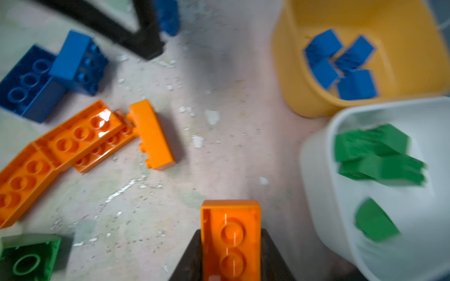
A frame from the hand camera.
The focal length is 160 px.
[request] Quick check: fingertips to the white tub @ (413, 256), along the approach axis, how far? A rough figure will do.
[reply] Approximately 5 cm.
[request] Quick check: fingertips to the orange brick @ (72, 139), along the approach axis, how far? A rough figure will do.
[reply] Approximately 8 cm.
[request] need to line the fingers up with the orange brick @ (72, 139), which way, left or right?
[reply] Left, as far as I can tell.
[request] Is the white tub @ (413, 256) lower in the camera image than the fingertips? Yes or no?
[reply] Yes.
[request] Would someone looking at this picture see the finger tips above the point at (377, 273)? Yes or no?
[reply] Yes.
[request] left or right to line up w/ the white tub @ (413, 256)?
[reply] Right for the white tub @ (413, 256).
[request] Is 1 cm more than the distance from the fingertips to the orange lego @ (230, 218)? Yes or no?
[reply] no
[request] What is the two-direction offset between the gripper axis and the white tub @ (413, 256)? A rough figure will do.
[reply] Move the gripper 22 cm right and 11 cm down.
